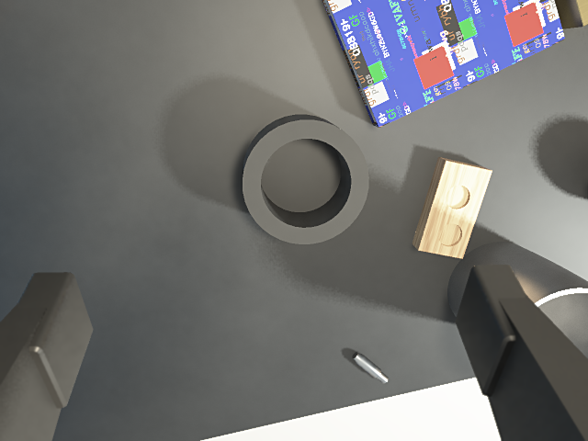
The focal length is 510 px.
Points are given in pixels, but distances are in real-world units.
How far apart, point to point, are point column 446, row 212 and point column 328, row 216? 11.5 cm.
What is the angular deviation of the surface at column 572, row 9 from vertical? 0°.
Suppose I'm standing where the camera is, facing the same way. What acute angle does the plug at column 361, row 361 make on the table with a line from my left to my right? 43°.
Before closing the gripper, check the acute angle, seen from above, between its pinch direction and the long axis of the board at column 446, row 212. 77°.
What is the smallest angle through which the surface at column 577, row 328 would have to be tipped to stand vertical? 3°.
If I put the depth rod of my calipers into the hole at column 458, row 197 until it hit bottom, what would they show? 0.4 cm.
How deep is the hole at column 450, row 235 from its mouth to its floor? 0.4 cm.
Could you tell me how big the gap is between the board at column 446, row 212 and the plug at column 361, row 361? 12.6 cm.
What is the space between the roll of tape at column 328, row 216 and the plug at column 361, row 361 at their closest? 14.3 cm.
